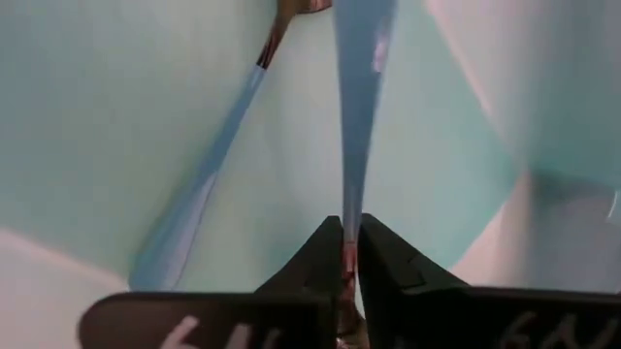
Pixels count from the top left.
- the spoon @ (156, 272) up/down from approach axis (gripper frame): down by 0.02 meters
- lateral correction for the spoon @ (156, 272): left
